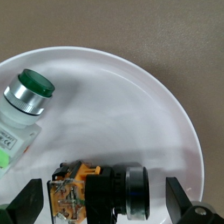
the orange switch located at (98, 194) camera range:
136 millimeters
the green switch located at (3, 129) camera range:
129 millimeters
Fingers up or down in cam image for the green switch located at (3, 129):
Up
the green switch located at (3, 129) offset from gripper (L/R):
61 millimeters left
